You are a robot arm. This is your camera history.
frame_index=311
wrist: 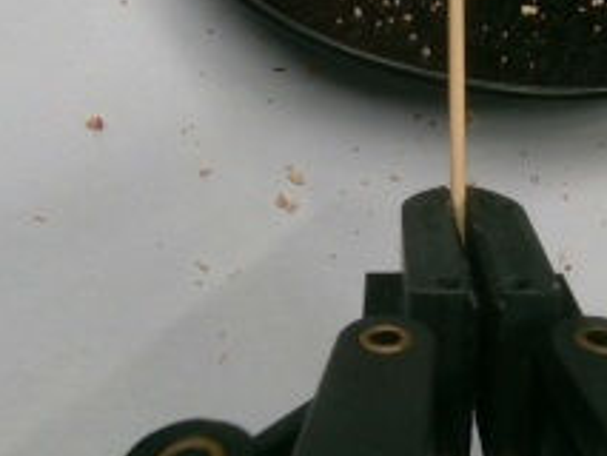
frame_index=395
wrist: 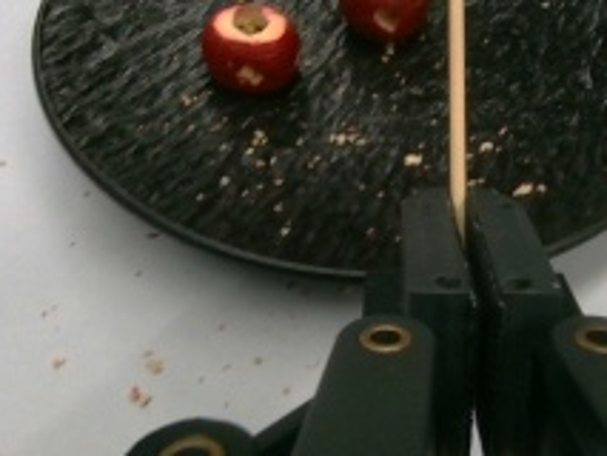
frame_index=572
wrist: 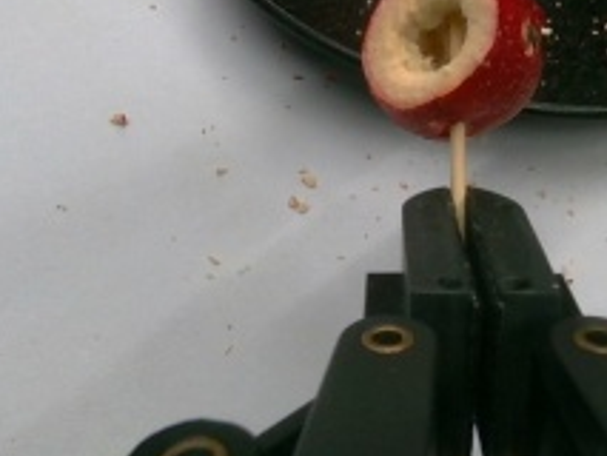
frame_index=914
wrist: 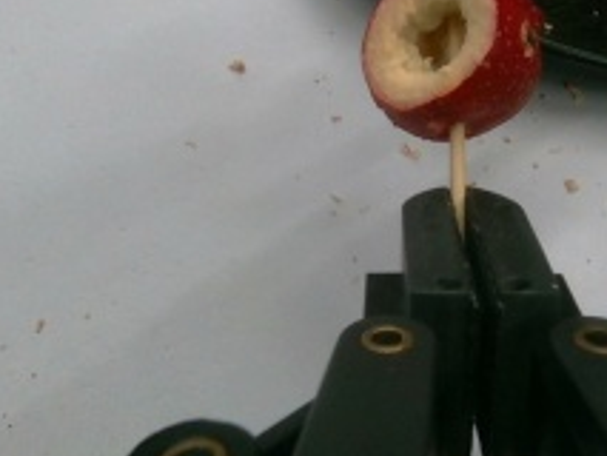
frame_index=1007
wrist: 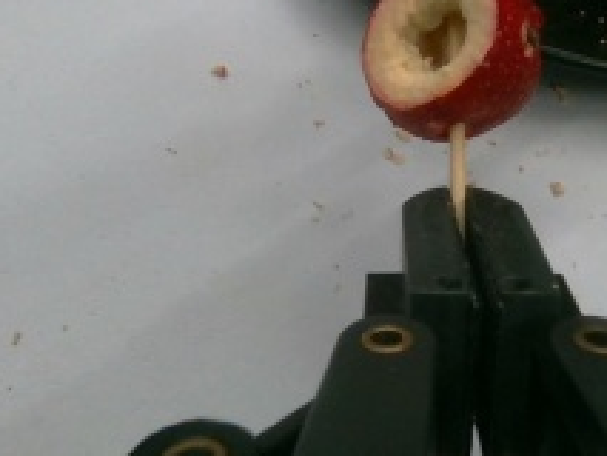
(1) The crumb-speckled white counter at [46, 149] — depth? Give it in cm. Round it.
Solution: 16 centimetres.
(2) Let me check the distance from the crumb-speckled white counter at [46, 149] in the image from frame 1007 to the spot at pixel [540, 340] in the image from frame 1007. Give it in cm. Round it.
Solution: 13 centimetres.
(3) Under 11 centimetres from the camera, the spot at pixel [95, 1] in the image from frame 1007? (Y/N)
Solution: N.
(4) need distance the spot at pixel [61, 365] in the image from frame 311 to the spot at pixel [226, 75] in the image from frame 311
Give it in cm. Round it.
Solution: 9 centimetres.
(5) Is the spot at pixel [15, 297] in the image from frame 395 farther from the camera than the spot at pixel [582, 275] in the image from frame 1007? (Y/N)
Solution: Y.
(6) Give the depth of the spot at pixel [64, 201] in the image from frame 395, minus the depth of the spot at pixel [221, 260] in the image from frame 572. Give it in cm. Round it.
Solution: 4 centimetres.
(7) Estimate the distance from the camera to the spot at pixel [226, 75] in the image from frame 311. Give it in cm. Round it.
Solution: 17 centimetres.
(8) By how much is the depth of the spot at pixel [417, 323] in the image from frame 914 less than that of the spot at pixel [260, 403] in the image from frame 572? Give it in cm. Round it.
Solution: 6 centimetres.
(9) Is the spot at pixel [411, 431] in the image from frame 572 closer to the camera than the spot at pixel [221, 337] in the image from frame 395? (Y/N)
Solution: Y.
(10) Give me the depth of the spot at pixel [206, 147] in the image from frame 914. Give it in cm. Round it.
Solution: 16 centimetres.
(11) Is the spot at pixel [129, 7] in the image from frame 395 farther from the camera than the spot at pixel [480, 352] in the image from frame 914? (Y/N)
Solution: Y.
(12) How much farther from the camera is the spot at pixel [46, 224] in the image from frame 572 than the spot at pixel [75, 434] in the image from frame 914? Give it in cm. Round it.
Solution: 3 centimetres.
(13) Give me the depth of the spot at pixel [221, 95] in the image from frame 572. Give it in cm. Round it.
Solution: 18 centimetres.
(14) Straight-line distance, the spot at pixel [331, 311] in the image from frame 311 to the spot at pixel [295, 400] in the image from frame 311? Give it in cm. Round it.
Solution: 2 centimetres.
